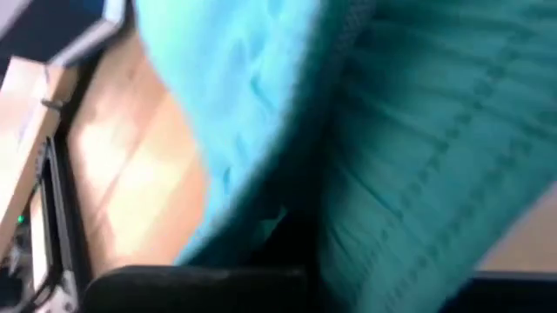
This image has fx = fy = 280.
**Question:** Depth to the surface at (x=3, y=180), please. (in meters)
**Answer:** about 0.603 m

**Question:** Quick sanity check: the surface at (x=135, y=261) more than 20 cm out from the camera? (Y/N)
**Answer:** Y

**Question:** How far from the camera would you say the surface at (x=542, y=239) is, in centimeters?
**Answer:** about 10.4 cm

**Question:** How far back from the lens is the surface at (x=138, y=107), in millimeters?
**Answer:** about 331 mm

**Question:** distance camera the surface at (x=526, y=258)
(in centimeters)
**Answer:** about 10.6 cm

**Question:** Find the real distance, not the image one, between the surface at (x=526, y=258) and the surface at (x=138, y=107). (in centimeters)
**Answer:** about 35.9 cm

